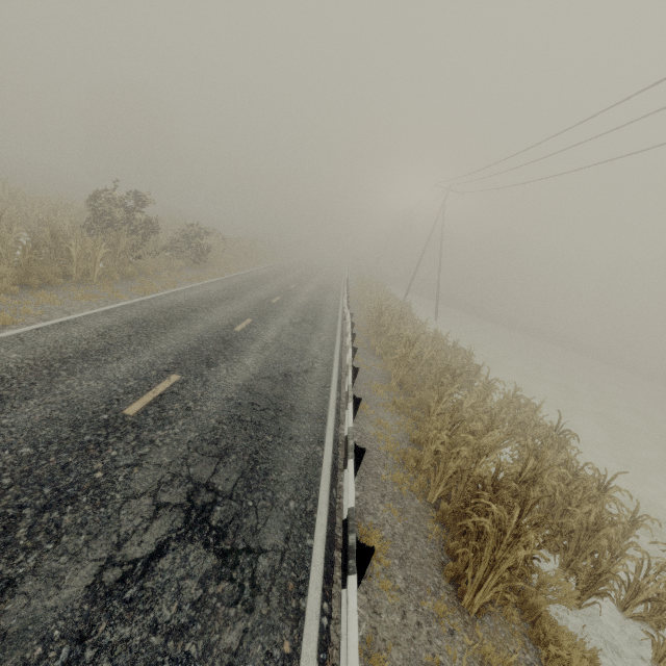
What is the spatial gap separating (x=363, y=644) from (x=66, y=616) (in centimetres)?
303

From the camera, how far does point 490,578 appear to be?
4.45m

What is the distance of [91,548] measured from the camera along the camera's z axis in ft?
11.8

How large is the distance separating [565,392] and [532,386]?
372 cm

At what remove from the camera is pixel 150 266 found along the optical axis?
15.9 metres

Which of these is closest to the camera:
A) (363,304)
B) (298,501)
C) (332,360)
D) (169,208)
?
(298,501)

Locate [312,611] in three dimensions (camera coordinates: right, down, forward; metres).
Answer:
(-0.23, 3.18, 3.81)

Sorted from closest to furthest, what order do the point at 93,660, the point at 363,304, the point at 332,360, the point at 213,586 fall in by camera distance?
the point at 93,660 → the point at 213,586 → the point at 332,360 → the point at 363,304

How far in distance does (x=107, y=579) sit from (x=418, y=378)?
41.7 feet

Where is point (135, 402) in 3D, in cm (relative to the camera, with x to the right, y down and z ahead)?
(-362, 127, 611)

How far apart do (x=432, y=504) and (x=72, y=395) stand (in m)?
6.87

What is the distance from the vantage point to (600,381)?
109ft

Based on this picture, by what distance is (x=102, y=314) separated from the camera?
373 inches

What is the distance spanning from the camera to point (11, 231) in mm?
11945

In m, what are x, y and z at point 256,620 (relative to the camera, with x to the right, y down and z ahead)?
(-0.81, 3.03, 3.51)

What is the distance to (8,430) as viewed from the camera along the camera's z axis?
4.68 m

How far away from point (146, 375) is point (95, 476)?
295 centimetres

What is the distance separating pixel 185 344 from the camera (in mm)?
9078

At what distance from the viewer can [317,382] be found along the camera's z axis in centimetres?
971

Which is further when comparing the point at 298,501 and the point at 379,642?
the point at 298,501

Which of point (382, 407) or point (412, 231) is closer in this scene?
point (382, 407)

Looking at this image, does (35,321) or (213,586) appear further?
(35,321)

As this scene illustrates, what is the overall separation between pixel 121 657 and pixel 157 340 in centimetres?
705
